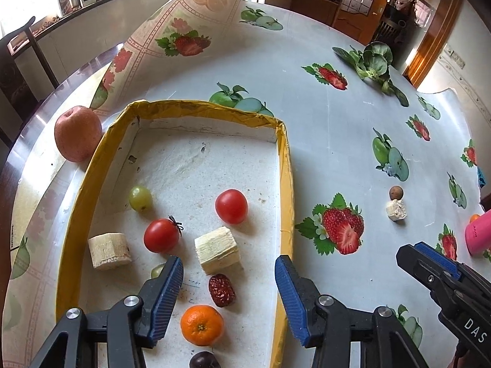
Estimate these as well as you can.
### What distance is the shallow white tray from the camera at? Round it.
8 inches

### I'd like the distance from the camera to the wrinkled red date. Round it.
7 inches

### Tell me which of the dark plum and the green grape is more distant from the lens.
the green grape

### 1.3 inches of clearance, enough for the wrinkled red date?
yes

